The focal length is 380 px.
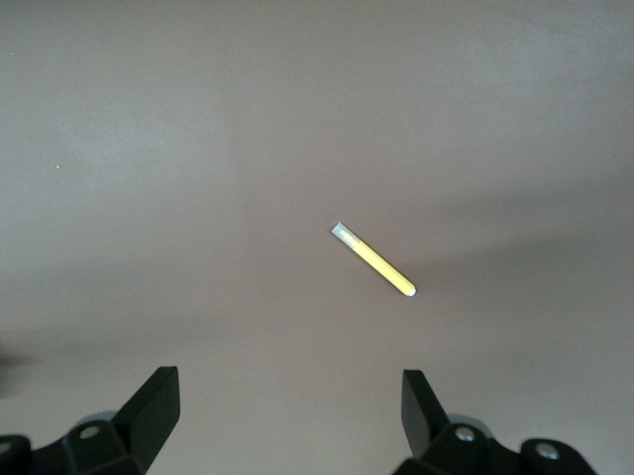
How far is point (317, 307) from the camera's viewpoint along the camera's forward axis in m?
0.506

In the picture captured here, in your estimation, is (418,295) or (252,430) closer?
(418,295)

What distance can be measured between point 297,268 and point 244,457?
0.300 metres

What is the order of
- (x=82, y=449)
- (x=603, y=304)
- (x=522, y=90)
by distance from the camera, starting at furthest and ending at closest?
(x=603, y=304), (x=522, y=90), (x=82, y=449)

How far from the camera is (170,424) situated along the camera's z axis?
14.0cm

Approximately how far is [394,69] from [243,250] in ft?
0.936

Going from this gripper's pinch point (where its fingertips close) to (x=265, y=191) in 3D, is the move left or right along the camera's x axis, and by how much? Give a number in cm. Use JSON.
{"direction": "left", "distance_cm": 5.5}

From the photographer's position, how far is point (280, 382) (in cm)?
53.0

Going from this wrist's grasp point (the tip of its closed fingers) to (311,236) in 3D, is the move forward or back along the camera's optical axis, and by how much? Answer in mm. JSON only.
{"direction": "forward", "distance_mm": 322}

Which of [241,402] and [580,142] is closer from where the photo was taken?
[580,142]

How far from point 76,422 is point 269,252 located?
15.02 inches

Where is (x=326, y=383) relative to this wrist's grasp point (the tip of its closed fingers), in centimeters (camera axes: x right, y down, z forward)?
(2.1, 14.0, 36.6)

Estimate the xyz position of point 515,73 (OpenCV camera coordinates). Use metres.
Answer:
(0.229, -0.193, 0.443)

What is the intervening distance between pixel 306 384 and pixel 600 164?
0.470m

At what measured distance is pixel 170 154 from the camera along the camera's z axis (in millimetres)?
466

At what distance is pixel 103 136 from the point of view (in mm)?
462

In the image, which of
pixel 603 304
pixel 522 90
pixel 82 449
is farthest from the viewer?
pixel 603 304

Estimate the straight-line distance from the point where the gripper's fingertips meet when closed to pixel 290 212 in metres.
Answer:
0.331

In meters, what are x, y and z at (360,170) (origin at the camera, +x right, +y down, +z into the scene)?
(0.050, -0.083, 0.468)

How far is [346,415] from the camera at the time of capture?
54.0 cm

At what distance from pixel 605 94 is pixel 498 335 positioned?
0.322 m

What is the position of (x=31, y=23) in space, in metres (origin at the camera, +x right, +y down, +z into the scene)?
(-0.330, -0.247, 0.436)

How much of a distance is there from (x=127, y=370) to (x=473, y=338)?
0.476 metres

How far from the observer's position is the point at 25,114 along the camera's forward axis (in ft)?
1.500

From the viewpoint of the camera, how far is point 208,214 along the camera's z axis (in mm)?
481

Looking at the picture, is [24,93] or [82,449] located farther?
[24,93]

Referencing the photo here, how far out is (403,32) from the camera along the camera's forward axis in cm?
43.5
